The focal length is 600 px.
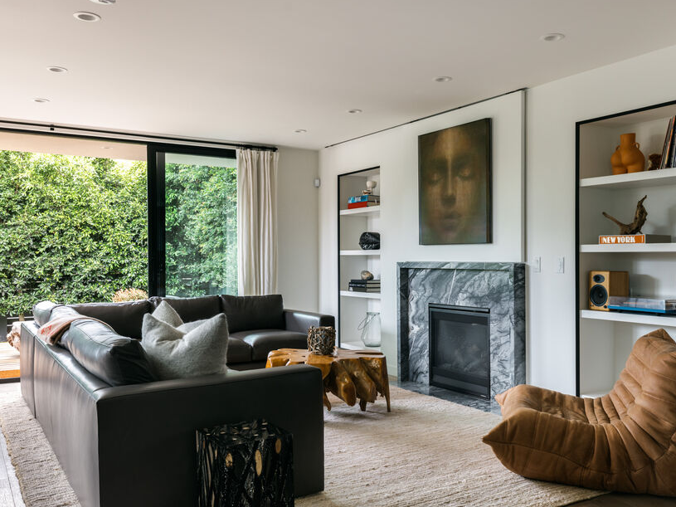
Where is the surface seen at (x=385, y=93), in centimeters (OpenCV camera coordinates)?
(37, -125, 468)

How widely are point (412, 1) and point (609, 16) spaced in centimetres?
106

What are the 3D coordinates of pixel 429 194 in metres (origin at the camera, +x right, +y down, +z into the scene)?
(0.82, -0.53, 5.37)

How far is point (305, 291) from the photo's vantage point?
281 inches

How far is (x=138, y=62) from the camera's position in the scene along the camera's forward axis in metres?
3.99

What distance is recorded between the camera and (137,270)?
31.6 feet

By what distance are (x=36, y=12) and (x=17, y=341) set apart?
532 centimetres

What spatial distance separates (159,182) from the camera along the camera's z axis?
20.8 ft

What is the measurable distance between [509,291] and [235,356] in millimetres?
2347

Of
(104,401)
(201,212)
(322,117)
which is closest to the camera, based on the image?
(104,401)

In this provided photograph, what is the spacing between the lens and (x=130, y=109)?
5.30 meters

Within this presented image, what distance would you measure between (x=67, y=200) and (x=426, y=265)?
6245mm

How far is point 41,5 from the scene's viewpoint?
3093 millimetres

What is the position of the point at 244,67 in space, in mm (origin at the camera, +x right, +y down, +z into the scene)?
(-624, -1244, 4082)

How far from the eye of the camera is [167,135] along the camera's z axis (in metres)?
6.38

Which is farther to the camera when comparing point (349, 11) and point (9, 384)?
point (9, 384)

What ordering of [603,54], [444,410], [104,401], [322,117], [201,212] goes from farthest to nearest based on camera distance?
[201,212] → [322,117] → [444,410] → [603,54] → [104,401]

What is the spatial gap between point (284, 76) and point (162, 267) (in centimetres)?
282

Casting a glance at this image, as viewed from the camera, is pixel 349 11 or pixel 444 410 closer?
pixel 349 11

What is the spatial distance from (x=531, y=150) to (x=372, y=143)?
83.8 inches

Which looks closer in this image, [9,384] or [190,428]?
[190,428]

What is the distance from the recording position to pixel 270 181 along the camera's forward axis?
269 inches

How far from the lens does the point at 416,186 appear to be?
5583mm
